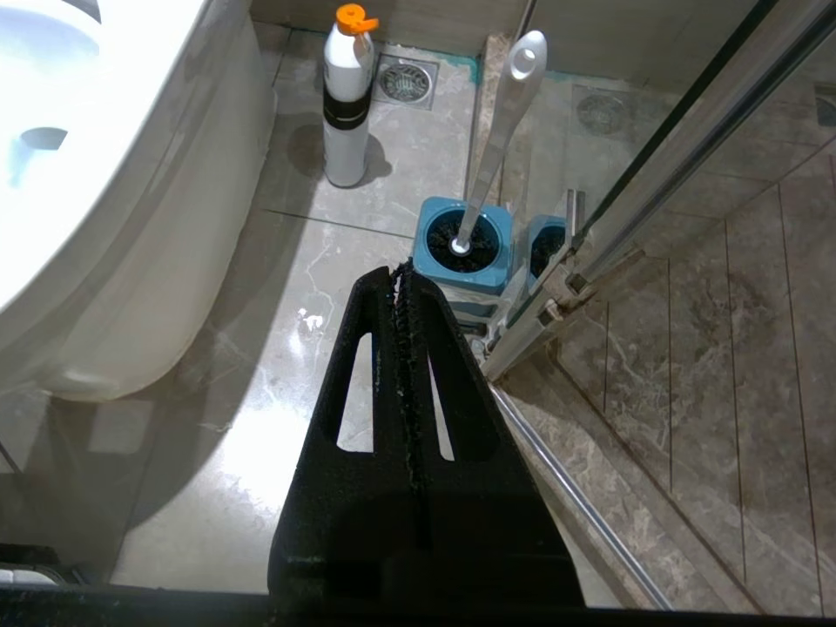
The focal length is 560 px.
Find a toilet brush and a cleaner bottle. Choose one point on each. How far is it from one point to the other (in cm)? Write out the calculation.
Toilet brush: at (461, 245), depth ≈ 60.0 cm
Cleaner bottle: at (349, 49), depth ≈ 60.2 cm
Offset in the image plane ≈ 24.7 cm
Depth offset = 60.2 - 60.0 = 0.2 cm
Distance = sqrt(offset in the image plane^2 + depth offset^2) = sqrt(24.7^2 + 0.2^2) = 24.7 cm
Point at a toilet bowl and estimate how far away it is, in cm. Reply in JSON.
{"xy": [24, 140], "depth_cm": 58.0}
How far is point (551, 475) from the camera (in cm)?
62.1
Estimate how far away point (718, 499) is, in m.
0.63
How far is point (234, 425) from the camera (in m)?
0.70
